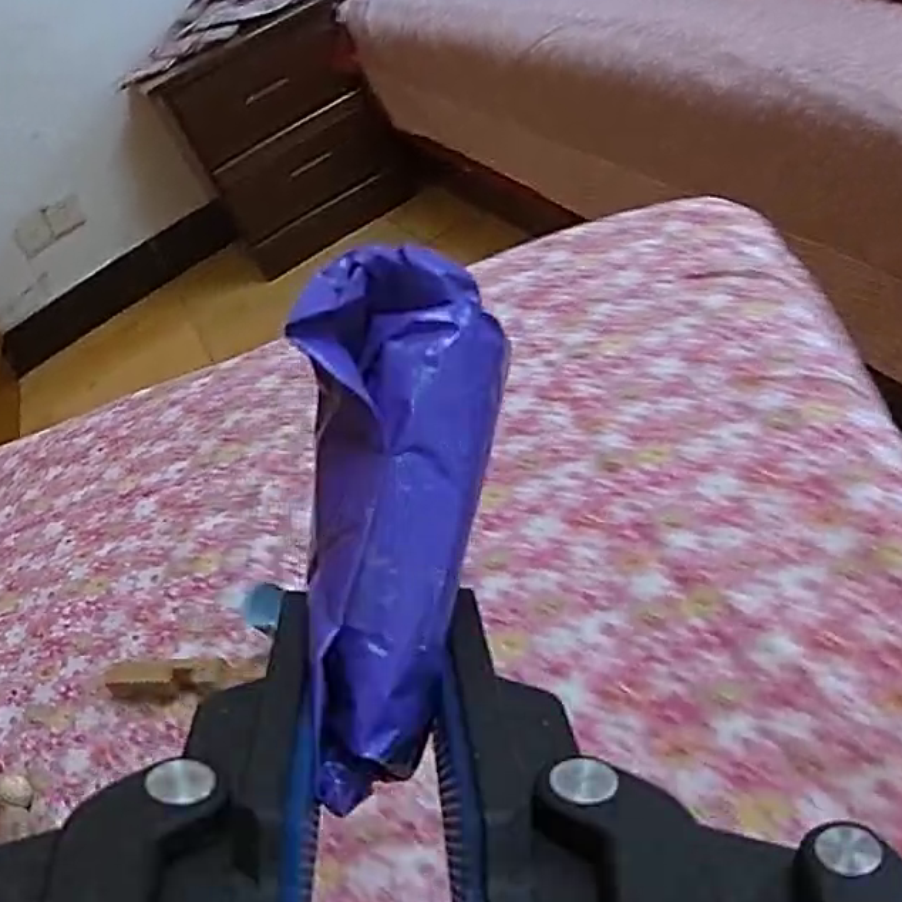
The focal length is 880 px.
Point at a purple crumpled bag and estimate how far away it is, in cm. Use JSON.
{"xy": [401, 511], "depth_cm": 10.4}
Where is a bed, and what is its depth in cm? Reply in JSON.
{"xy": [868, 120], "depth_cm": 64.6}
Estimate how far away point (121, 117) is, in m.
2.017
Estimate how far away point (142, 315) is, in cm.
212.2
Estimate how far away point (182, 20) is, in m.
1.876
